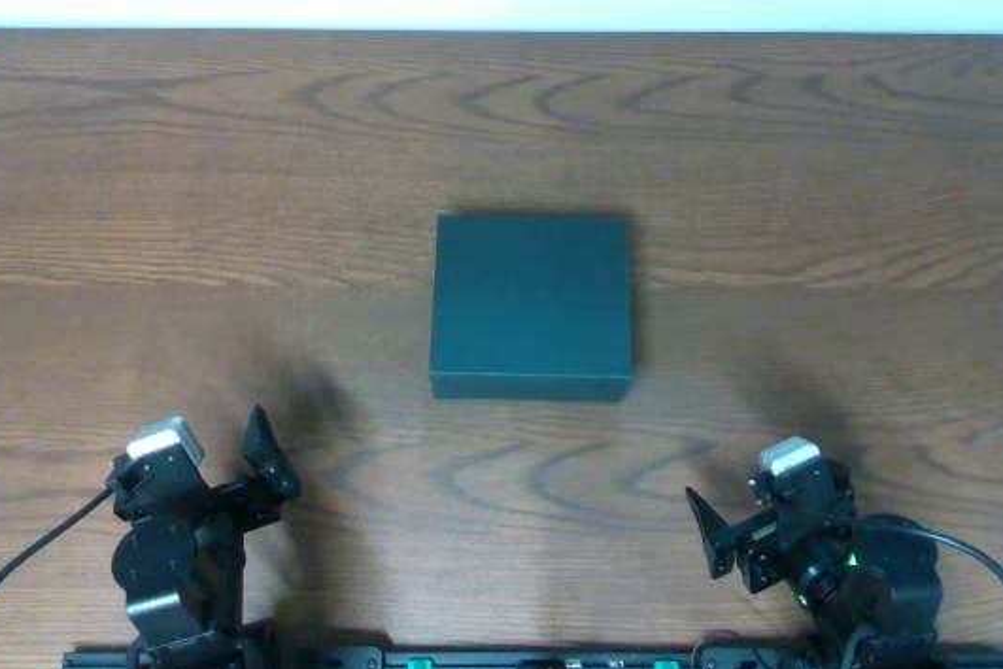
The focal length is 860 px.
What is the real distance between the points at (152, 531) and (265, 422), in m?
0.183
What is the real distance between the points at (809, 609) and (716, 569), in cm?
8.1
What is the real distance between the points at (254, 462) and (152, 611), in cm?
16.9
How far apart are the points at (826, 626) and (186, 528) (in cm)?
48.1
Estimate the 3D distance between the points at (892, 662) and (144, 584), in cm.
52.3
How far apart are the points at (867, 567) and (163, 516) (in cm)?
49.0
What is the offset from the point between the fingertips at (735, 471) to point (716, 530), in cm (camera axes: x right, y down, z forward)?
-3.6, 3.6, -8.3
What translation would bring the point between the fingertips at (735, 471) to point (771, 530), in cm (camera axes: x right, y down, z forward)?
0.6, 3.3, -9.4
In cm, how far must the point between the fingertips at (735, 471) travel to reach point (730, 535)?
10.1
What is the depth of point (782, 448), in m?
0.796
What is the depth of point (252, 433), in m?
0.725
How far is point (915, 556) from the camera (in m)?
0.595
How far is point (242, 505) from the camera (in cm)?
70.4
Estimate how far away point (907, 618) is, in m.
0.589
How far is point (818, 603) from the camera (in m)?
0.681
